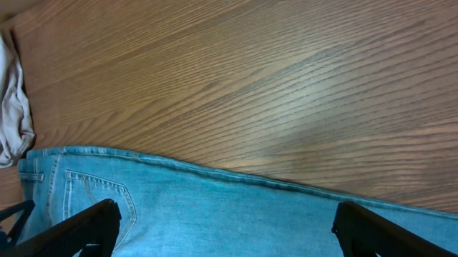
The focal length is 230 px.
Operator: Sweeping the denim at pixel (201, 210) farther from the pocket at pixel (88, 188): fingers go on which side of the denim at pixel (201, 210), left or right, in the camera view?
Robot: Left
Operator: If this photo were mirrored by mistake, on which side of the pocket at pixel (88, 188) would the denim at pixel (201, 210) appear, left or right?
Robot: Left
